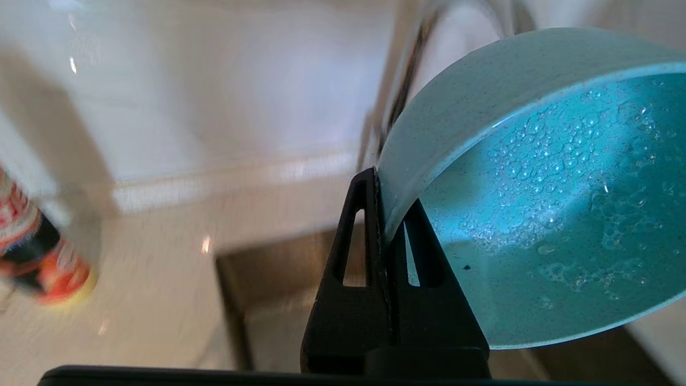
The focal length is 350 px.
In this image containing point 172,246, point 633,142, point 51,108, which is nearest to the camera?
point 633,142

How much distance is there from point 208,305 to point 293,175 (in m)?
0.211

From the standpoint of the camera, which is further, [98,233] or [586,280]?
[98,233]

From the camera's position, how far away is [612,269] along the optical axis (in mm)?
129

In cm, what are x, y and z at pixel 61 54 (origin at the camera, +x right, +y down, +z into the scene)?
(-25.4, -13.0, 30.9)

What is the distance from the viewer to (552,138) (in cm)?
13.8

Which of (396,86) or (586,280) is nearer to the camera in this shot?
(586,280)

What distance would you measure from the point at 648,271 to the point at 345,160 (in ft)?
1.410

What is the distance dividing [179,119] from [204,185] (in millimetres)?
103

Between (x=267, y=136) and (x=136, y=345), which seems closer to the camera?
(x=136, y=345)

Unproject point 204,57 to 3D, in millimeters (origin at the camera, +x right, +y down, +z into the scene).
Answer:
(-143, -146, 355)

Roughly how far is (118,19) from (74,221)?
0.864 feet

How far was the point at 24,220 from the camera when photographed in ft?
0.872

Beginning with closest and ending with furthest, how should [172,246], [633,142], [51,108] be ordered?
[633,142] → [51,108] → [172,246]

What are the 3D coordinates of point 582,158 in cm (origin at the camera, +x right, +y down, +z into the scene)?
(9.3, -1.6, 13.7)

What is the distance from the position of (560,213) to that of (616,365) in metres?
0.507

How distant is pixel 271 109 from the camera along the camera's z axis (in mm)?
427

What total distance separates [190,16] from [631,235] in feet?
1.209

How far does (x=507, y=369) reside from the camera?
1.987 feet

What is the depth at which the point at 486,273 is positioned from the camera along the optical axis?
15.3 centimetres

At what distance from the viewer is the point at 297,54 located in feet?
1.279

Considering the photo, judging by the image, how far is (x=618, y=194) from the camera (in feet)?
0.435

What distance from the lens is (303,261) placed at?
0.527m
